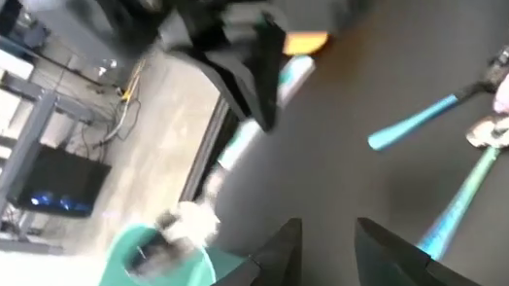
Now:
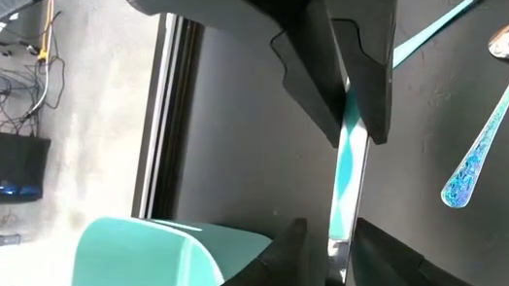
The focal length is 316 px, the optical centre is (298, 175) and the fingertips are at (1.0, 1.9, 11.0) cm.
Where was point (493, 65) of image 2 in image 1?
[469, 150]
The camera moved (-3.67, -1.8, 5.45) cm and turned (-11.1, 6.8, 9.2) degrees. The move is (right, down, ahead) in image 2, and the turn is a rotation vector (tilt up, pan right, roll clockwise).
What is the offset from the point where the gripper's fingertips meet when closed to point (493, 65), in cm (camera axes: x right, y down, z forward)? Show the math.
In image 1: (469, 150)
Lens distortion: small
Without the rotation = (469, 150) rotated by (11.1, -6.8, -9.2) degrees = (418, 66)
Disparity in x = 418 − 493 = -75 px
Pixels from centre = 418 − 298 = 120 px
Depth = (focal length × move right − pixels from centre × move ahead) / disparity = (316 × (-3.67) − 120 × 5.45) / (-75) = (-1159.72 − 654) / (-75) = -1813.72 / (-75) = 24.2 cm
Right of the camera ≈ 15.2 cm
Down from the camera ≈ -8.5 cm
From the fingertips = (right, down, depth) − fingertips = (15.2, -8.5, 24.2) − (1.0, 1.9, 11.0) = (14.2, -10.4, 13.2) cm
Between the fingers? no
